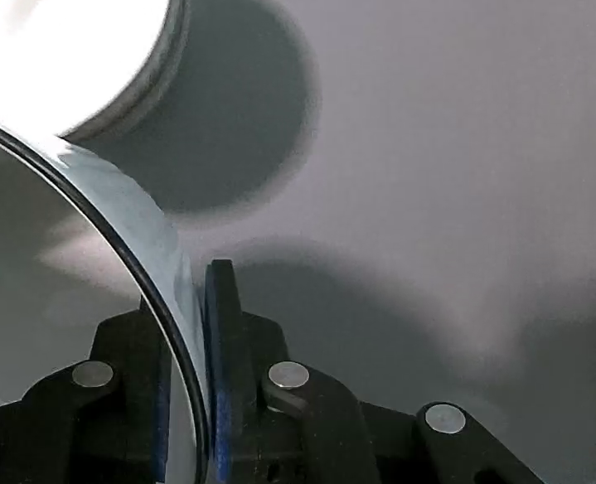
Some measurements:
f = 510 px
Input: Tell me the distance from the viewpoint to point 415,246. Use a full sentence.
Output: The camera's distance to point 415,246 comes out to 225 mm.
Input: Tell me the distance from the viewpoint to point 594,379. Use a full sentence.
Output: The camera's distance to point 594,379 comes out to 237 mm.
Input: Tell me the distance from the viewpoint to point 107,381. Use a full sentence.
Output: The camera's distance to point 107,381 comes out to 76 mm.
